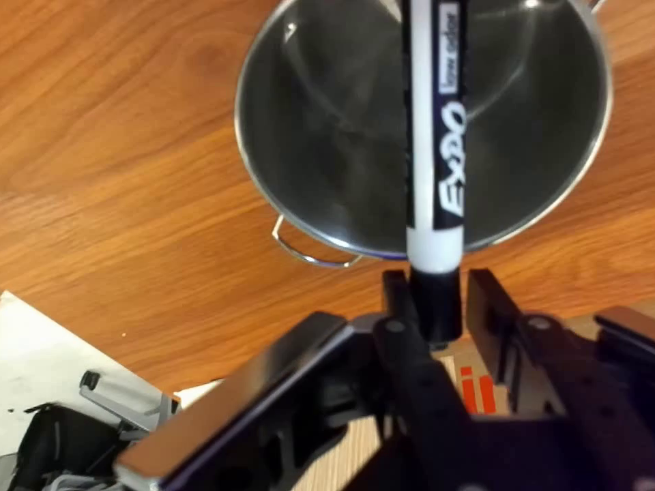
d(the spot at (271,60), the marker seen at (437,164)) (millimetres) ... 59
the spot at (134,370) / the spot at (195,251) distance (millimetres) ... 148
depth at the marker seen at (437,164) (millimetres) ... 131
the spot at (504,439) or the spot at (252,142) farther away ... spot at (252,142)
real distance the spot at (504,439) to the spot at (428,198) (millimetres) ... 68
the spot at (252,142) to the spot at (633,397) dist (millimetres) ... 121
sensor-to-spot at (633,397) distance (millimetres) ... 112
